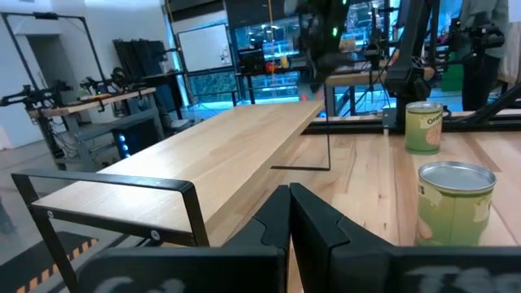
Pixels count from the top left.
Q: What's the z-distance of the can at (457,183) from the camera in metres? Reply in plain English.
A: The camera is separated from the can at (457,183) by 0.268 m.
Q: Left or right of the gripper: the can at (457,183)? Reply in plain English.
A: Horizontally, the can at (457,183) is offset from the gripper to the right.
